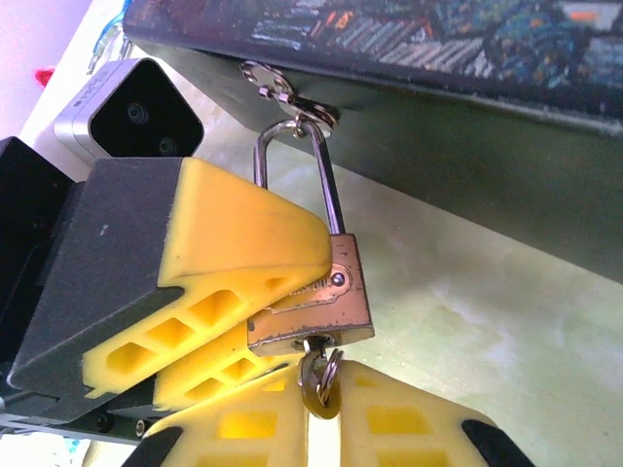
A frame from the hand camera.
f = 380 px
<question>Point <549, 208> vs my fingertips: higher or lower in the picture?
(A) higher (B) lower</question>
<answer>A</answer>
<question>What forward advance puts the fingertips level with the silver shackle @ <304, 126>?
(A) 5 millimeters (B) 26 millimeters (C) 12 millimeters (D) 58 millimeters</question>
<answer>D</answer>
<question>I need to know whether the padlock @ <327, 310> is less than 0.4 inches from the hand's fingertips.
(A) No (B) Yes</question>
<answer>A</answer>
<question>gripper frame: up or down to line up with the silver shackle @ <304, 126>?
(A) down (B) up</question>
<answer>B</answer>
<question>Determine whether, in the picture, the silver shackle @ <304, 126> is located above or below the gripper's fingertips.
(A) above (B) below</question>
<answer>A</answer>
